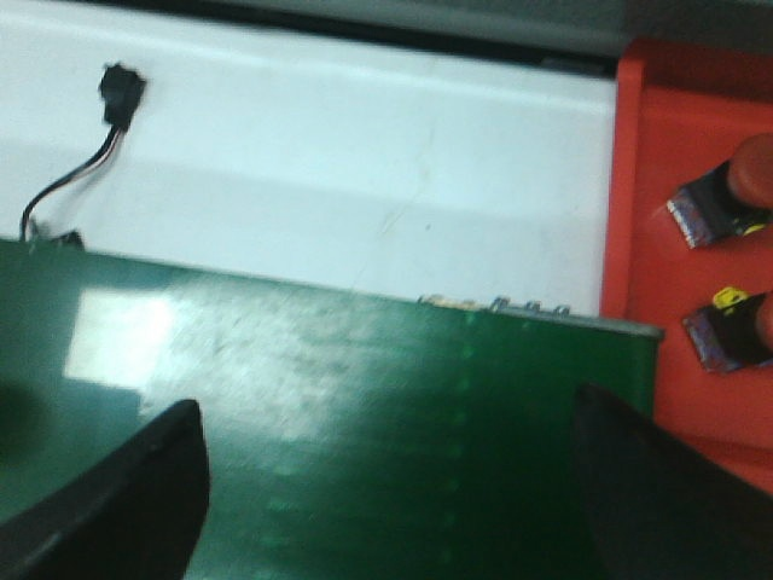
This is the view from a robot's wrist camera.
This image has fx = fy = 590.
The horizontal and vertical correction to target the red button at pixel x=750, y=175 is 169 millimeters right and 16 millimeters up.
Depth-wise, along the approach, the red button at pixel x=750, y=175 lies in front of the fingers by 184 millimeters.
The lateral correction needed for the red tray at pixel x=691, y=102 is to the right.
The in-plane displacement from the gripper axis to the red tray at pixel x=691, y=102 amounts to 184 millimeters right and 42 millimeters up.
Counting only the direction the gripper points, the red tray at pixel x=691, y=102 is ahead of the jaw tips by 285 millimeters.
